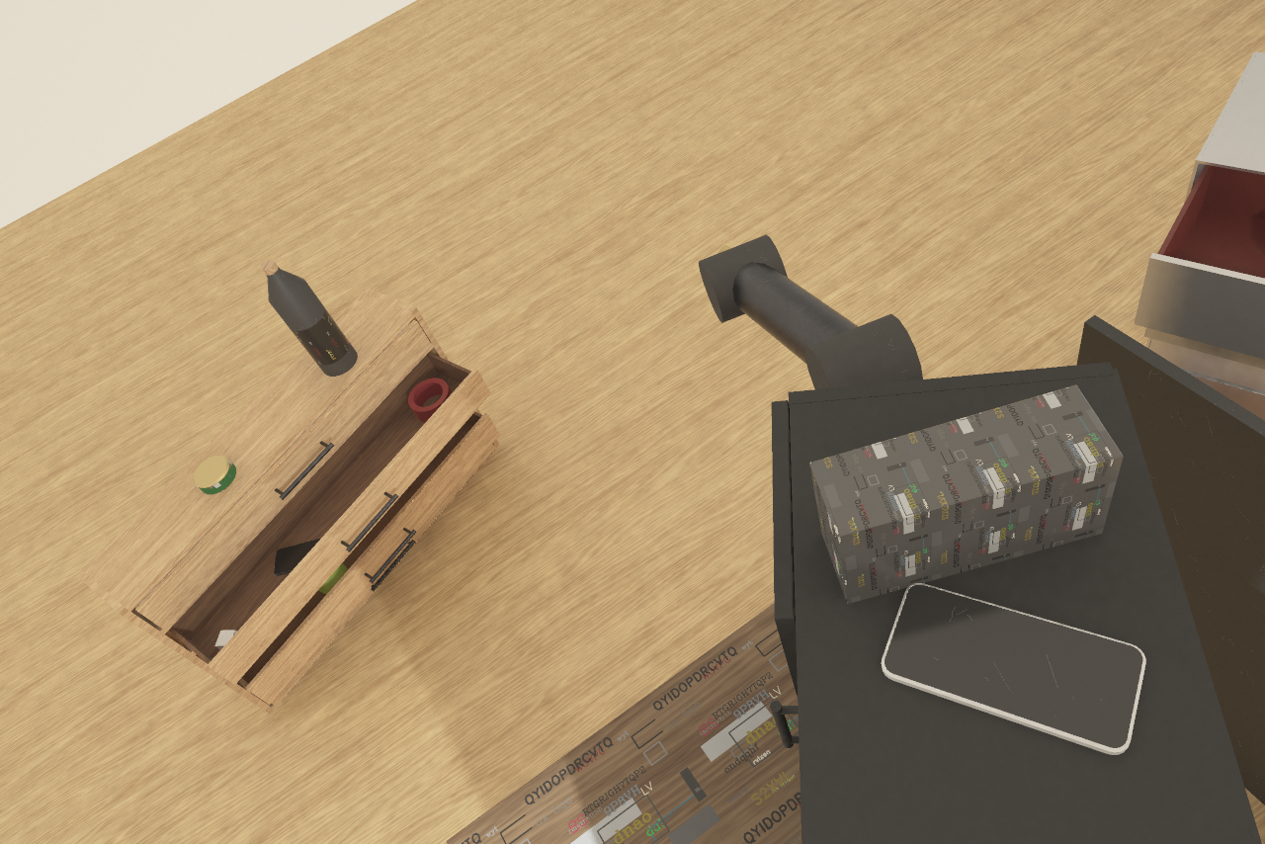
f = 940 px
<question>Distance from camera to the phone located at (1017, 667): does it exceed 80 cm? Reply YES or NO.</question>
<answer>NO</answer>
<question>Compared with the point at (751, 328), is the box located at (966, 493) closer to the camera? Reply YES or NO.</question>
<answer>YES</answer>
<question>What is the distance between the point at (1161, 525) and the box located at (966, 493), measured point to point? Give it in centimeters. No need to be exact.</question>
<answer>17 cm</answer>
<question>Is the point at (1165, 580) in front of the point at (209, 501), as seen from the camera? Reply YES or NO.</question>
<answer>YES</answer>
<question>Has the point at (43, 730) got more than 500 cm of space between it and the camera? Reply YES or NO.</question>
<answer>NO</answer>
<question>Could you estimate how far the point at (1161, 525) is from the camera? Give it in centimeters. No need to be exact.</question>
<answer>64 cm</answer>
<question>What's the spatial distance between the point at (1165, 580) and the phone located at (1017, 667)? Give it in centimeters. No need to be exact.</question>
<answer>12 cm</answer>
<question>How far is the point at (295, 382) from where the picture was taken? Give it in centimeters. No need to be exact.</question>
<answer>217 cm</answer>
